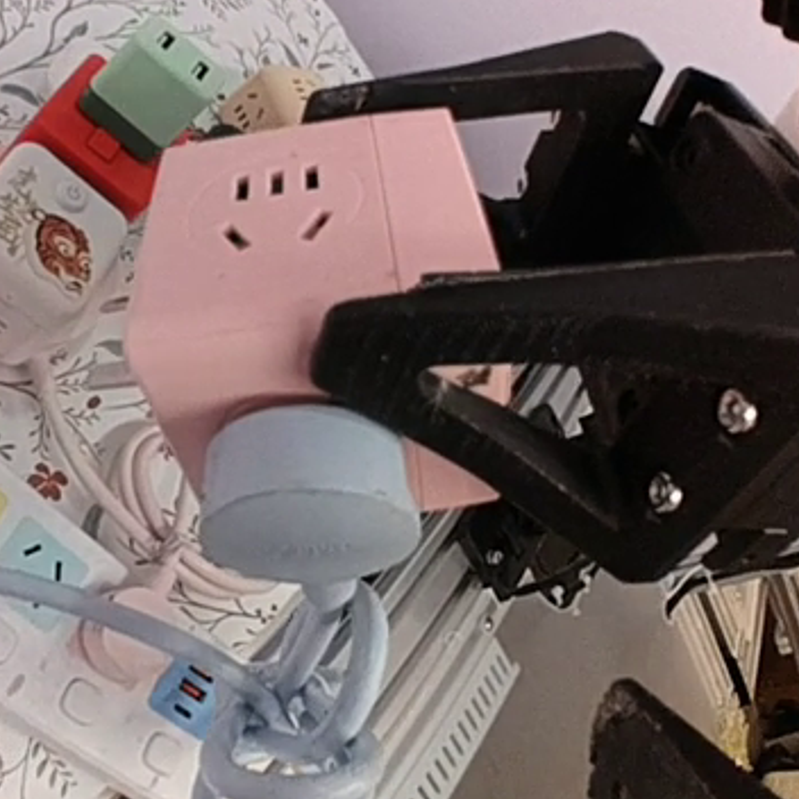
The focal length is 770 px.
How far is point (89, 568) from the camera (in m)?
0.290
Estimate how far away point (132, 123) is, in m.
0.294
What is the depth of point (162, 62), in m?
0.274
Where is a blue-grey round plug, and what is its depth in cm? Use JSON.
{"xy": [298, 495], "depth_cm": 10.9}
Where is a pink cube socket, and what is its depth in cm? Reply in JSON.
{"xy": [253, 280], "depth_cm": 11.9}
